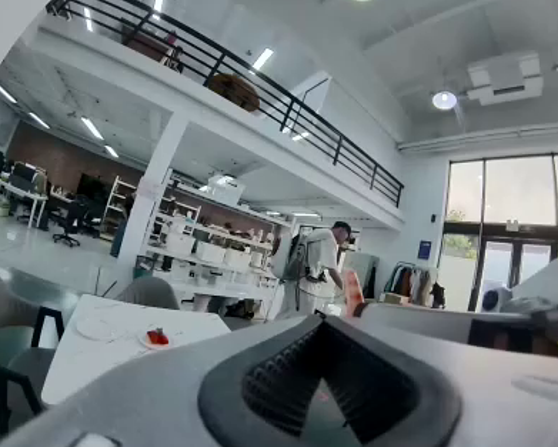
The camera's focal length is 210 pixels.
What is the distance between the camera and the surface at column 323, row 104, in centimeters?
395 cm
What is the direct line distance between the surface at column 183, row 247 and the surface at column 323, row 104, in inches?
143 in
